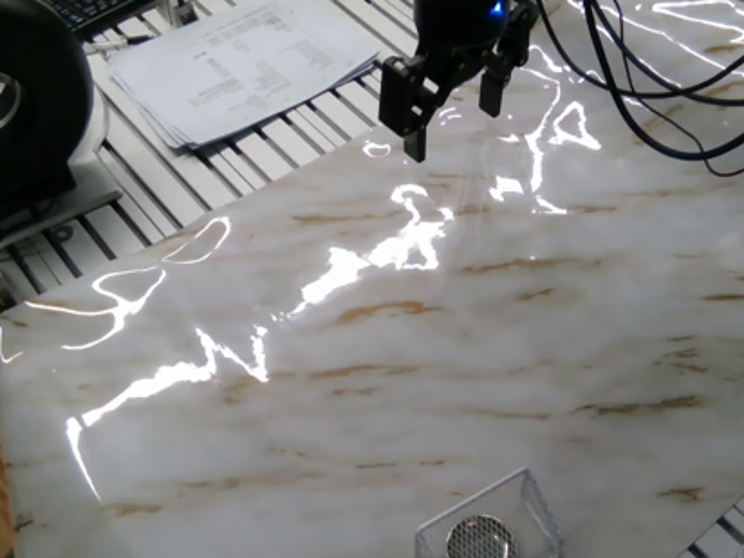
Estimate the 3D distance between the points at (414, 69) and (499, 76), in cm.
11.1
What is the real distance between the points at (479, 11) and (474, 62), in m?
0.074
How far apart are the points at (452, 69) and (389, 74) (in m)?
0.052
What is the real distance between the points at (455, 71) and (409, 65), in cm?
4.6
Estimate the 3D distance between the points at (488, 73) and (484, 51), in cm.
6.5
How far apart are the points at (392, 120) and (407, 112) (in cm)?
1.5
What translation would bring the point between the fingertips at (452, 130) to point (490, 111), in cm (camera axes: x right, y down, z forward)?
3.5, -2.1, 1.5
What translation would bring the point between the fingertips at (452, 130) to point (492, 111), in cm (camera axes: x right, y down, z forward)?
3.7, -2.1, 1.3
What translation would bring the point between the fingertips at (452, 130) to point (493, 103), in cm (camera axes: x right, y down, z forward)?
3.8, -2.5, 0.5
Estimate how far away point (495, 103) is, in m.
0.750
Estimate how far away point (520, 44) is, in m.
0.713
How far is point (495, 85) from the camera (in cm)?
73.7
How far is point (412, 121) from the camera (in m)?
0.684
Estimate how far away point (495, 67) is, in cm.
70.1
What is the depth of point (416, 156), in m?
0.721
